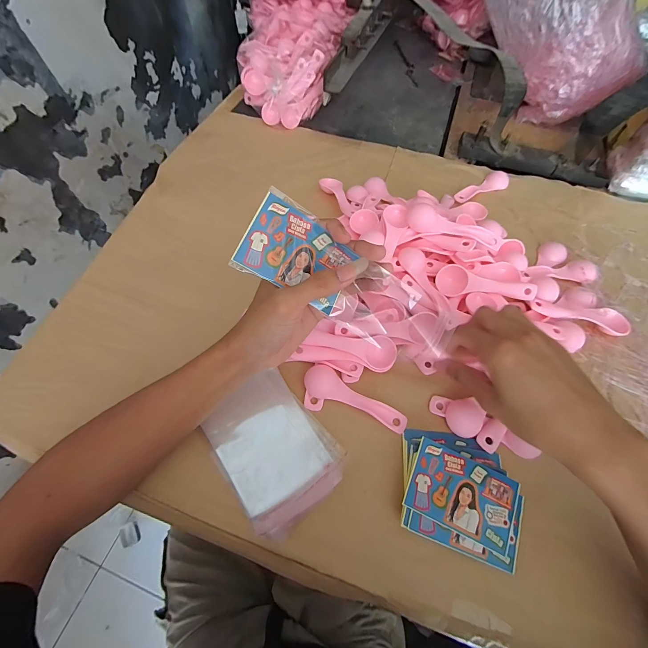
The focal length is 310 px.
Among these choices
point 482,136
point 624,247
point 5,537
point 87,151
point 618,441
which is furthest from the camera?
point 87,151

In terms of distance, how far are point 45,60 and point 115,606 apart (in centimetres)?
147.7

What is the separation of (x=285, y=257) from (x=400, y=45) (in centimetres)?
83.7

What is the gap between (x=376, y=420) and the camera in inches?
12.38

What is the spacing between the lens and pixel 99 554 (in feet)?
3.16

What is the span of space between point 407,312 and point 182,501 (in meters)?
0.29

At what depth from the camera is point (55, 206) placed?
79.2 centimetres

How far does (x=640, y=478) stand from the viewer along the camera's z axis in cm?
19.6

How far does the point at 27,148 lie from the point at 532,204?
1.05 meters

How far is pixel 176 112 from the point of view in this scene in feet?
3.43

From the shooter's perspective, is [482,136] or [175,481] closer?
[175,481]

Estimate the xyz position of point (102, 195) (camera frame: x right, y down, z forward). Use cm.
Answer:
(-65.4, -37.9, 90.3)

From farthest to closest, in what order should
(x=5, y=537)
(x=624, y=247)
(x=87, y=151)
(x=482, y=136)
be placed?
(x=87, y=151)
(x=482, y=136)
(x=624, y=247)
(x=5, y=537)

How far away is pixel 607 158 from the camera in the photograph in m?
0.52

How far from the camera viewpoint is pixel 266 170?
508 mm

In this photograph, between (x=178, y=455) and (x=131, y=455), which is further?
(x=178, y=455)

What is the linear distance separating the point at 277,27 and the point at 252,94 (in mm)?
155

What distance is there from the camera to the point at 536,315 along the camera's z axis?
368 millimetres

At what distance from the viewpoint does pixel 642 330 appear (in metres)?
0.36

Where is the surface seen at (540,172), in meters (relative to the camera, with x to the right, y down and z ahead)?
(0.363, -0.254, 0.513)

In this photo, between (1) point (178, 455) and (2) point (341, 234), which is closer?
(2) point (341, 234)

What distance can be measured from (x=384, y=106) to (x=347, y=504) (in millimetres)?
699

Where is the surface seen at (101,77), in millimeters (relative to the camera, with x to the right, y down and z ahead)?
(-581, -645, 801)
